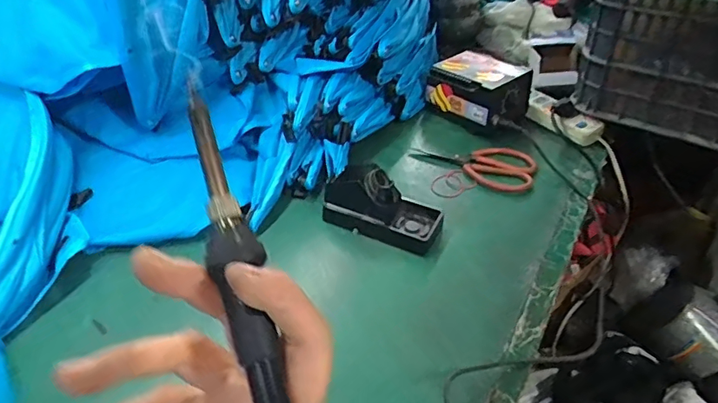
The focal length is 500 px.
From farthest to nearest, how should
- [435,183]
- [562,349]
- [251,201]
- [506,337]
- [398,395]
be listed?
[562,349] > [435,183] > [251,201] > [506,337] > [398,395]

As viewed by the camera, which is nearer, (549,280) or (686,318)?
(549,280)

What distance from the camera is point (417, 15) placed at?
33.33 inches

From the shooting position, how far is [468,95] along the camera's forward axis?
783 mm

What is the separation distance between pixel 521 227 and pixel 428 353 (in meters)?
0.233

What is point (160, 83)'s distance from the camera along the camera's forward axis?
0.683 meters

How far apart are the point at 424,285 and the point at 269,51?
398 millimetres

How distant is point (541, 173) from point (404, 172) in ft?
0.642

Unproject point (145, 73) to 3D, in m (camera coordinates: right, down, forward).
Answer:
(-0.282, -0.169, 0.667)

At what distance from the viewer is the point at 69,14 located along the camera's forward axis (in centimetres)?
62.5

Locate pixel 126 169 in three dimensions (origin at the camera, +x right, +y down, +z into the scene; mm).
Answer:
(-326, -45, 708)

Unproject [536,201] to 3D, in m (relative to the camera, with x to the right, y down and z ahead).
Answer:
(0.244, 0.001, 0.692)

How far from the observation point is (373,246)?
2.153 ft

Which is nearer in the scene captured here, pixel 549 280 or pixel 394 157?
pixel 549 280

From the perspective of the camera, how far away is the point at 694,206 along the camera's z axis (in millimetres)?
856

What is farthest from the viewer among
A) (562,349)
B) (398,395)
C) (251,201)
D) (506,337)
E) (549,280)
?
(562,349)

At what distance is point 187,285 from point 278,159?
1.706ft

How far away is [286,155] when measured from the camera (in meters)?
0.714

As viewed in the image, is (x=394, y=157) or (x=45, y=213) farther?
(x=394, y=157)

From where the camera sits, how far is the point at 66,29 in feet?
2.066

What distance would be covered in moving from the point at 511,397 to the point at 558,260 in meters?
0.201

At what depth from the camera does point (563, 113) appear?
0.759 m

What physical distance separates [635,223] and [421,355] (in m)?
0.669
